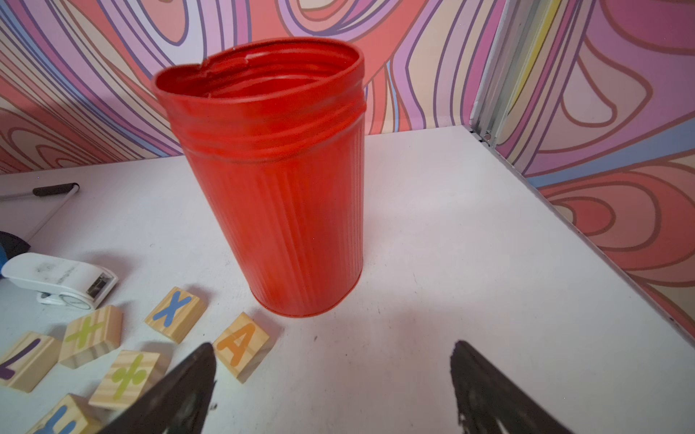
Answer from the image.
<question>If the red cup and the division-sign block at (x=138, y=368) swapped places, would the red cup look bigger to the camera afterward?</question>
<answer>no</answer>
<question>Which of the two gets the smaller horizontal pixel coordinate, the red cup or the division-sign block at (x=138, y=368)?</question>
<answer>the division-sign block</answer>
<question>Someone says the red cup is nearer to the camera than the division-sign block at (x=138, y=368). Are they right?</question>
<answer>yes</answer>
<question>Would a person facing the camera see the red cup to the right of the division-sign block at (x=138, y=368)?</question>
<answer>no</answer>
<question>With y measured downward from the top of the image, whose center has the lower y number, the division-sign block at (x=138, y=368) or the red cup?</question>
<answer>the red cup</answer>
